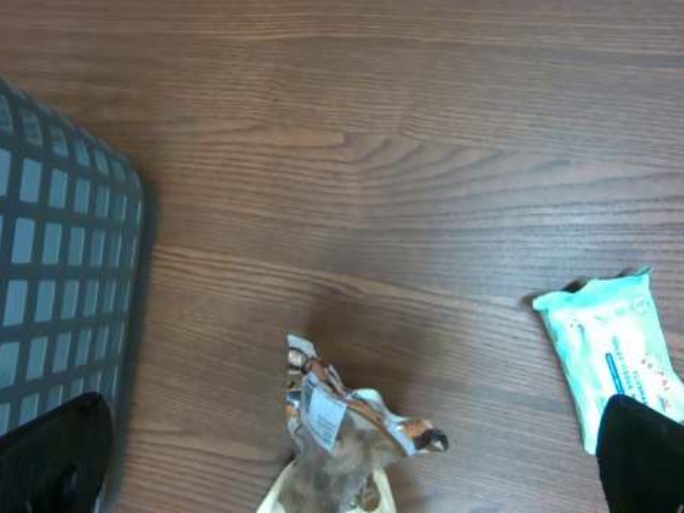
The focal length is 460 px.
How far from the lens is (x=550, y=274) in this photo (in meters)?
0.364

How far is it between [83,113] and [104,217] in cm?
18.4

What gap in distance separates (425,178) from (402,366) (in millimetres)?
158

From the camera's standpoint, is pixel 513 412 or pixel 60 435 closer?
pixel 60 435

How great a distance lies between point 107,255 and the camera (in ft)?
1.128

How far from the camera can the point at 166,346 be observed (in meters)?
0.425

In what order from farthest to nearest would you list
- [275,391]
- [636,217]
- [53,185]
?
[275,391]
[636,217]
[53,185]

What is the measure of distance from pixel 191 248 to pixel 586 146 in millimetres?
347

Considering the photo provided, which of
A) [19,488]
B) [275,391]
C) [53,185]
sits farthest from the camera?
[275,391]

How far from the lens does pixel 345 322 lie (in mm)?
393

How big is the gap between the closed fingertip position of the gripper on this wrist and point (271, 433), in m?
0.334

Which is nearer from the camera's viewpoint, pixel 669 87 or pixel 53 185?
pixel 53 185

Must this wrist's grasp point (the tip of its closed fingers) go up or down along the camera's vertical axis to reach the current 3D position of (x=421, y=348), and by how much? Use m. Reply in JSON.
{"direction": "down", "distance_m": 0.042}

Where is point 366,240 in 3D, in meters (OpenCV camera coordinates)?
(0.021, -0.014, 0.394)

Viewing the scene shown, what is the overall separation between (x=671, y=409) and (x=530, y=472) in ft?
0.366

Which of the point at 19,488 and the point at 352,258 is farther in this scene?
the point at 352,258

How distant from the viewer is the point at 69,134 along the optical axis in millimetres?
301

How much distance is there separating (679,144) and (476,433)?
276 mm

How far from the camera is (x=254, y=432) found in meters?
0.404

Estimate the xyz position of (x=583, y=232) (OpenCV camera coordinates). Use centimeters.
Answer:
(19.1, -1.9, 36.1)

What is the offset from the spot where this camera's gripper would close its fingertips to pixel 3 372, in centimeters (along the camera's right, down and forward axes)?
(-19.2, 3.2, 16.7)

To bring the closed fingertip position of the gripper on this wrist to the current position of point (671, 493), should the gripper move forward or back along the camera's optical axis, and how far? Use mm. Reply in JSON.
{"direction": "back", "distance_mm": 27}

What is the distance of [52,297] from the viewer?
0.953ft

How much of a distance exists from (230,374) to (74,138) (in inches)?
8.82

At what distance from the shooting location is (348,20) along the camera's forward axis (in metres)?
0.409

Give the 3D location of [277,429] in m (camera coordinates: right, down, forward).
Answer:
(-0.056, 0.150, 0.400)

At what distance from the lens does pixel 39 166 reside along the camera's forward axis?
0.879ft
